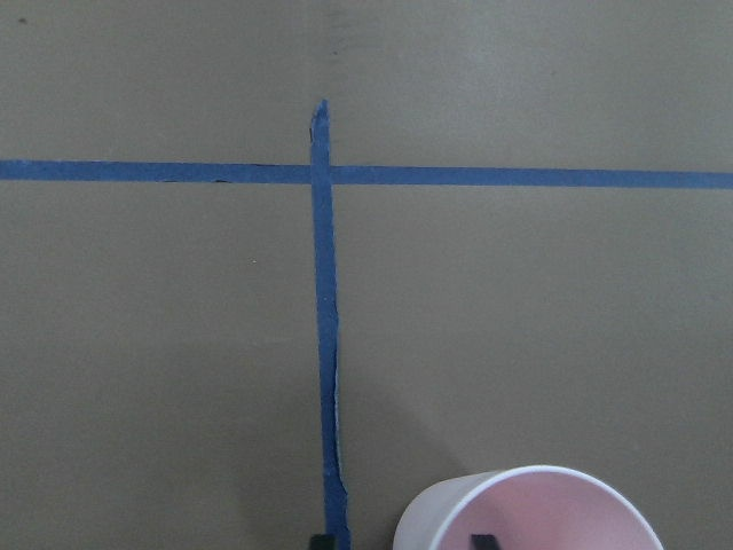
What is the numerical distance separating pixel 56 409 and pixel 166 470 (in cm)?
5.1

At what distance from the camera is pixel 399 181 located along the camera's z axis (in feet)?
0.865

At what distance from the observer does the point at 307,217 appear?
0.830 feet

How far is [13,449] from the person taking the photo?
21.0 centimetres

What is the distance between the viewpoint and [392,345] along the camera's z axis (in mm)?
242

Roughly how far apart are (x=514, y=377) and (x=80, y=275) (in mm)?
199

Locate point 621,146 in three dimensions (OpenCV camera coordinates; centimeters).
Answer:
(13.7, -7.1, 28.8)

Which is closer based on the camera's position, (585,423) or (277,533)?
(277,533)

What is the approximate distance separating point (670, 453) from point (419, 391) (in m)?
0.122

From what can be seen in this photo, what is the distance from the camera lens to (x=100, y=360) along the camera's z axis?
22.4 centimetres

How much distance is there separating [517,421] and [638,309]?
8.6 centimetres

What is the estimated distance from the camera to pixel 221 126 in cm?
25.9

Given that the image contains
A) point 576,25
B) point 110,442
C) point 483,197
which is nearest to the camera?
point 110,442

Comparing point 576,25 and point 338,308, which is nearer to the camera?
point 338,308

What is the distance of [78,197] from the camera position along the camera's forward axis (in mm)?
241

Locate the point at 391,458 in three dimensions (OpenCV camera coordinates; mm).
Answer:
(10, 78, 229)

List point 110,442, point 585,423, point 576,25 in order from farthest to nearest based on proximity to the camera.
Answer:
point 576,25 → point 585,423 → point 110,442

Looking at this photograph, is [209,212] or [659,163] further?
[659,163]

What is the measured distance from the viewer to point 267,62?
27.2 centimetres

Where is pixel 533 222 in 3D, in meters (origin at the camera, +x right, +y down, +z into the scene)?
(0.084, -0.028, 0.268)

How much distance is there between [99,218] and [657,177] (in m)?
0.282

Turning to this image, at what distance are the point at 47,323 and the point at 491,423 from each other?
7.76 inches

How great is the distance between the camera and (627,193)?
0.280m
